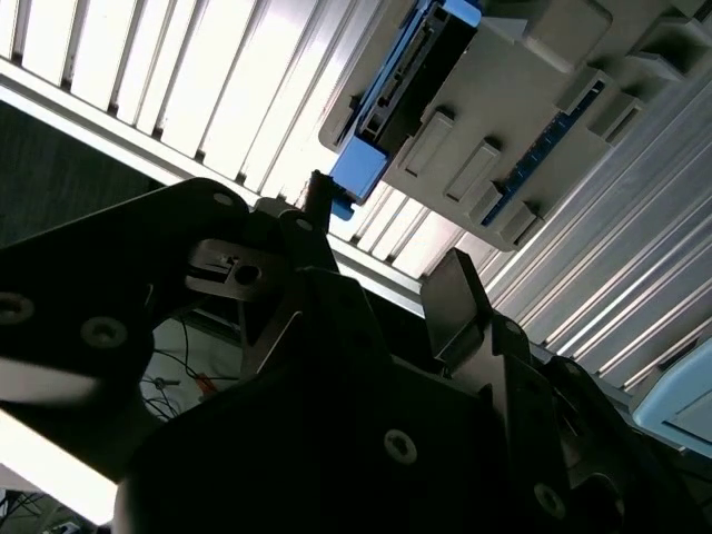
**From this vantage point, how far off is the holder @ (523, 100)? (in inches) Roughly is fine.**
Maybe 13 in.

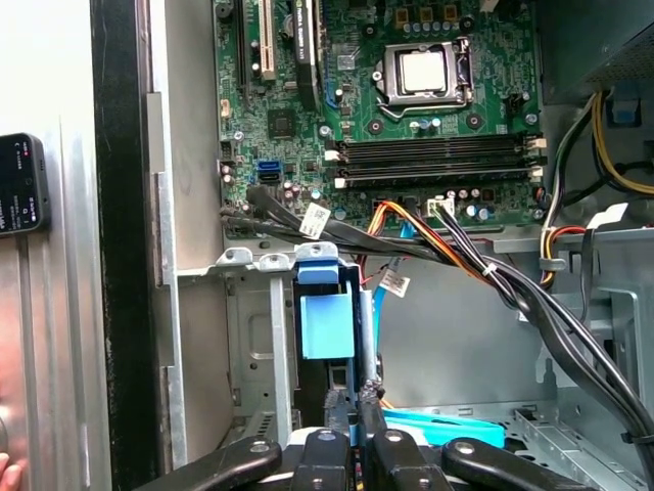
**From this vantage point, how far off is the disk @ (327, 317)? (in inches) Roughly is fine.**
Maybe 7 in.

